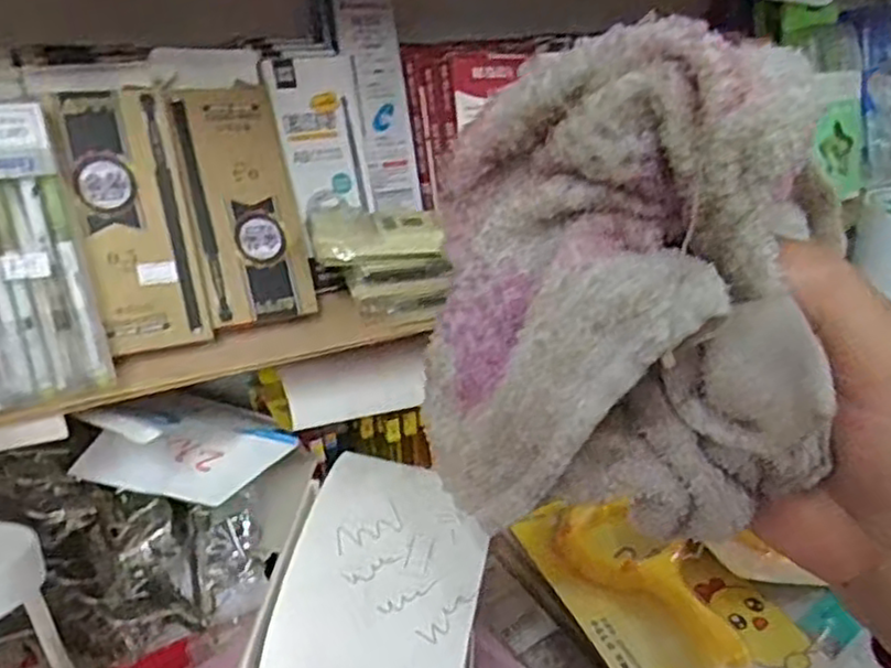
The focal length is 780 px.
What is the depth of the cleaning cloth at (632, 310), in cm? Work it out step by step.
Endpoints: (664, 15), (664, 542)
Physical size: about 12.9 cm
Apparent size = 542 - 15 = 527 px
Depth = focal length * physical size / apparent size = 780 * 12.9 / 527 = 19.1 cm
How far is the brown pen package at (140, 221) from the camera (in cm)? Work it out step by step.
Endpoints: (100, 91), (168, 349)
Physical size: about 15.7 cm
Apparent size = sqrt((168 - 100)^2 + (349 - 91)^2) = 267 px
Depth = focal length * physical size / apparent size = 780 * 15.7 / 267 = 45.9 cm
